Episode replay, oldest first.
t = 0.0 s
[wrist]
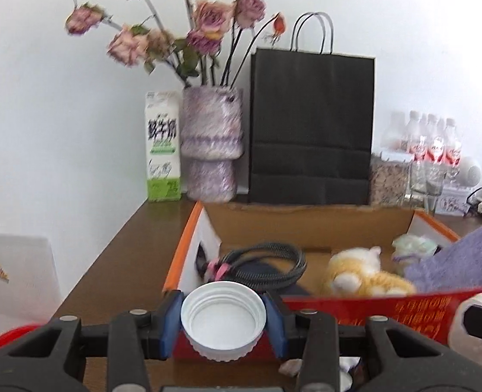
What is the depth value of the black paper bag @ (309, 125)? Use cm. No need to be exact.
64 centimeters or so.

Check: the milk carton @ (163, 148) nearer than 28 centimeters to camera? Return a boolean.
false

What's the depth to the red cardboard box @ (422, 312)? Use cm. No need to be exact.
Roughly 23 centimeters.

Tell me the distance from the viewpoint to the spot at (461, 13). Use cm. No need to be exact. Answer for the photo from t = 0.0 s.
Approximately 65 centimeters.

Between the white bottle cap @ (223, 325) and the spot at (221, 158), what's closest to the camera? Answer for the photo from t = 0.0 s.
The white bottle cap @ (223, 325) is the nearer one.

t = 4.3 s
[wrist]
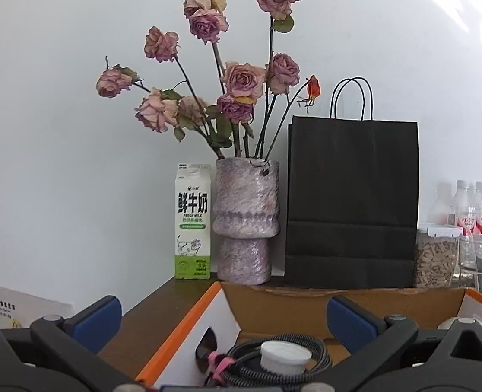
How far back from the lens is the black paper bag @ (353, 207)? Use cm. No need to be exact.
I'd estimate 58 centimeters.

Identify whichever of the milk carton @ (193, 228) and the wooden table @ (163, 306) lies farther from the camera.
Looks like the milk carton.

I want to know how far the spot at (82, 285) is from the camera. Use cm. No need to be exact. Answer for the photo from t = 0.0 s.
Somewhere near 35 centimeters.

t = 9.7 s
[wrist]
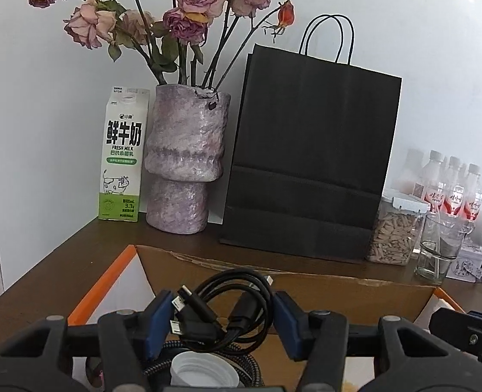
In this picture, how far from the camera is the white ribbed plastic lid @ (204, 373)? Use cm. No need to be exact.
I'd estimate 17 centimeters.

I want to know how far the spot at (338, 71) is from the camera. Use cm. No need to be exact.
It's about 49 centimeters away.

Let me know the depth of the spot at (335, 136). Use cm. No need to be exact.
50 centimeters or so.

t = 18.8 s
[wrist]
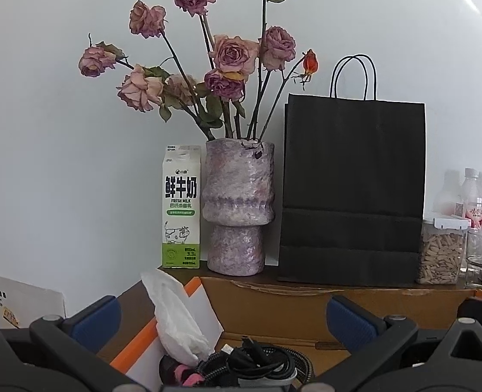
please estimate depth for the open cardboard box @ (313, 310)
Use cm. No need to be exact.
32 centimeters from the camera.

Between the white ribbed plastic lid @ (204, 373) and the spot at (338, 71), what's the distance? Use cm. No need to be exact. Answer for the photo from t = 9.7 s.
48 centimeters

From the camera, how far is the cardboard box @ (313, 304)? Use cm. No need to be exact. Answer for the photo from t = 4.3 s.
36 centimeters or so.

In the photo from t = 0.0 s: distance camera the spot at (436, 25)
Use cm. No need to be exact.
It's roughly 66 centimeters from the lens.

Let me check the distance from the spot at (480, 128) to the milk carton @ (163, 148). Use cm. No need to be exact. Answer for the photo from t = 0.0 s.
approx 87 centimeters

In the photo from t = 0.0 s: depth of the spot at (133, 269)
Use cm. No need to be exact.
40 centimeters or so.

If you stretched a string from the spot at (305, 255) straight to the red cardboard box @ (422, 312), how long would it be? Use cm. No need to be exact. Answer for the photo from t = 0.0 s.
They're about 23 centimeters apart.

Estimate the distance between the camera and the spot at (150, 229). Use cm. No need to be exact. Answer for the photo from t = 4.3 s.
I'd say 75 centimeters.

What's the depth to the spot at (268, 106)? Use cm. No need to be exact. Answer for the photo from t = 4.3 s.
Roughly 56 centimeters from the viewpoint.

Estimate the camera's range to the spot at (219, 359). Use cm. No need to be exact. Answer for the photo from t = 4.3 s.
Approximately 22 centimeters.

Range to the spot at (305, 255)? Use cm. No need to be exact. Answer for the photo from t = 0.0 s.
It's 45 centimeters away.

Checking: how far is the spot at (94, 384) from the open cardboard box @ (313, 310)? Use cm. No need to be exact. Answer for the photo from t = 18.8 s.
Around 30 centimeters.

